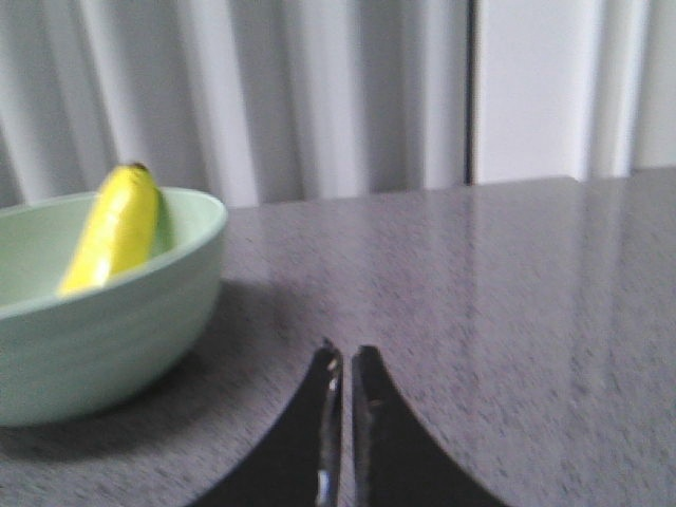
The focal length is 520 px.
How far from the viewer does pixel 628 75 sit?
571 millimetres

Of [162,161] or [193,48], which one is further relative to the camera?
[162,161]

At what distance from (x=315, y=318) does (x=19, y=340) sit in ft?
0.635

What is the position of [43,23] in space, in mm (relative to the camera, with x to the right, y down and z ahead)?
(-350, -257, 612)

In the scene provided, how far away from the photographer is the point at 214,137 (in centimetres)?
64.9

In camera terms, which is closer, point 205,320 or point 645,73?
point 205,320

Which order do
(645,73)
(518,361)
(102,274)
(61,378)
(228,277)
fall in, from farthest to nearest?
(645,73) → (228,277) → (102,274) → (518,361) → (61,378)

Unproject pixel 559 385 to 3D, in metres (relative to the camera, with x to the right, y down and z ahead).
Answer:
(0.116, 0.076, 0.279)

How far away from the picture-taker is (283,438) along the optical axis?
3.07 inches

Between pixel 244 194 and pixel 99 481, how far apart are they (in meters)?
0.457

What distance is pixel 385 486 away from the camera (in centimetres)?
6.6

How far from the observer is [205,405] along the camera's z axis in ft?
0.955

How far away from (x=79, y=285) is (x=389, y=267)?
9.24 inches

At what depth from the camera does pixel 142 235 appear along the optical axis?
1.152 feet

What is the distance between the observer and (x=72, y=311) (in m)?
0.220

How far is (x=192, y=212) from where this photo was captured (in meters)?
0.363

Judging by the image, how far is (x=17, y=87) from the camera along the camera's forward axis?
62.1 centimetres

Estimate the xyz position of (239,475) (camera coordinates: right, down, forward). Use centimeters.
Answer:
(-1.4, 3.1, 6.9)

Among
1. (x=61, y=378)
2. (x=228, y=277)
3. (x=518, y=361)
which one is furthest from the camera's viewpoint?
(x=228, y=277)

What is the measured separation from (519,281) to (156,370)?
0.263 meters

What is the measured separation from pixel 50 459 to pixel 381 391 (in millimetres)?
242

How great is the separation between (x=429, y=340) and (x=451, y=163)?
36.1 cm

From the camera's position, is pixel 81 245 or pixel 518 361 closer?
pixel 518 361
